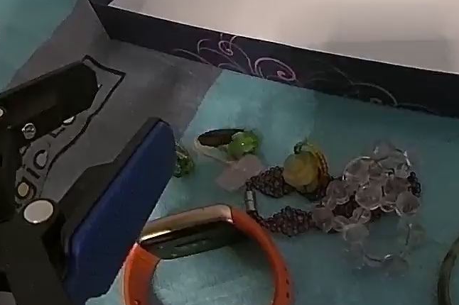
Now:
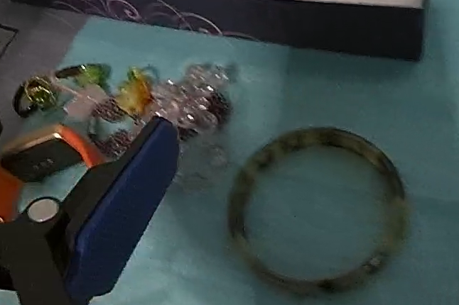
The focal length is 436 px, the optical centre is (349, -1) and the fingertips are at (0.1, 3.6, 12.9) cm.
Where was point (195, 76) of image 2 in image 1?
[384, 155]
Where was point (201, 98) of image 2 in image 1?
[395, 178]
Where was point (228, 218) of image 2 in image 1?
[436, 299]
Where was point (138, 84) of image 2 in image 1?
[314, 160]
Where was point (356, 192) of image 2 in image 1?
out of view
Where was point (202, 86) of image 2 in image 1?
[395, 166]
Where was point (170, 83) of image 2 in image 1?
[356, 162]
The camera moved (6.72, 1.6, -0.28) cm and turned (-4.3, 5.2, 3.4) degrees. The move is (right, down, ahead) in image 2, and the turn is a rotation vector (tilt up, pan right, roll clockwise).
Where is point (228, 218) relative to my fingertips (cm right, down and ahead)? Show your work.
Match in image 1: (436, 299)
Lens distortion: too large to triangulate
Estimated depth ≈ 13.9 cm
Right of the camera ≈ -4.4 cm
Down from the camera ≈ 7.9 cm
Offset = (right, down, depth) − fingertips = (-4.4, 7.9, 13.9) − (0.1, 3.6, 12.9) = (-4.5, 4.3, 1.0) cm
Between the fingers? no
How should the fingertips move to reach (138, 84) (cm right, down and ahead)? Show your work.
Match in image 1: (314, 160)
Lens distortion: too large to triangulate
Estimated depth ≈ 17.4 cm
Right of the camera ≈ -9.3 cm
Down from the camera ≈ 3.8 cm
Offset = (right, down, depth) − fingertips = (-9.3, 3.8, 17.4) − (0.1, 3.6, 12.9) = (-9.4, 0.2, 4.5) cm
Between the fingers? no
